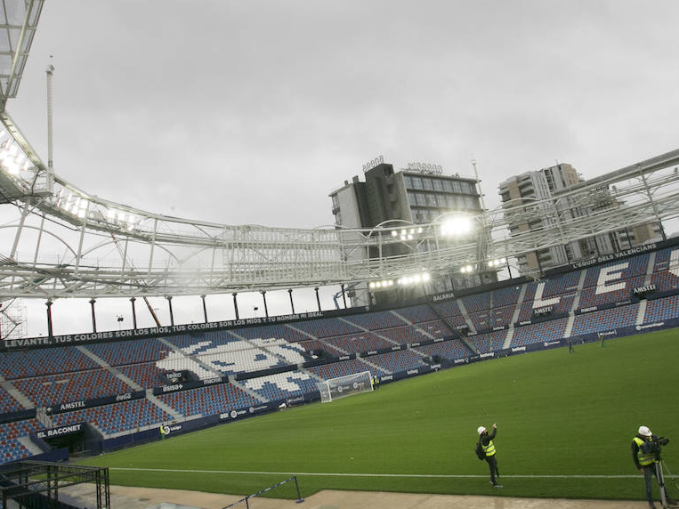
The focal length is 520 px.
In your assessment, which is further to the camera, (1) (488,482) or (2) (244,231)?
(2) (244,231)

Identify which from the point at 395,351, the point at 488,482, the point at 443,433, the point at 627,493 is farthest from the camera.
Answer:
the point at 395,351

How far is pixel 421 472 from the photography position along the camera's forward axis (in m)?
14.6

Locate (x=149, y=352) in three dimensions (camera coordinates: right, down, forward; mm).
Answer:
(-17295, 9030, 49581)

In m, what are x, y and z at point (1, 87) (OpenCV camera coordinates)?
(-8.98, -4.47, 14.36)

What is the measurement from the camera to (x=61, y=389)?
1620 inches

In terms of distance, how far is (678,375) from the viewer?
2045cm

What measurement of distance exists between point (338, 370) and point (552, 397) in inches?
1306

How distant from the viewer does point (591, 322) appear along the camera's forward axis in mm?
49086

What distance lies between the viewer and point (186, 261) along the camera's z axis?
132ft

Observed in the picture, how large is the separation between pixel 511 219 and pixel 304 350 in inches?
1004

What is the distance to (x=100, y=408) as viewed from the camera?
133ft

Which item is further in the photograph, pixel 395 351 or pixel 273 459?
pixel 395 351

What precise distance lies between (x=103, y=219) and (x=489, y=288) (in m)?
49.6

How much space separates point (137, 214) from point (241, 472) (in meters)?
21.5

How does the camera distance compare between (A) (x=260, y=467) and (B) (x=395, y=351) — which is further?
(B) (x=395, y=351)

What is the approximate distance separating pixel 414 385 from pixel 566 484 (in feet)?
101

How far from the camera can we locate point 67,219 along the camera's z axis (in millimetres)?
30316

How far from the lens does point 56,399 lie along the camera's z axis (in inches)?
1564

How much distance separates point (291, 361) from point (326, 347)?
527 centimetres

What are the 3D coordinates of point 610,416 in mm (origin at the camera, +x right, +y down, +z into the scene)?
(8664, 5130, 16312)

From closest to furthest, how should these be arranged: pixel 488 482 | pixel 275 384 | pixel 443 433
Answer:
pixel 488 482
pixel 443 433
pixel 275 384

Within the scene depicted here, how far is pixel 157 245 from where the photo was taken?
38.4 m
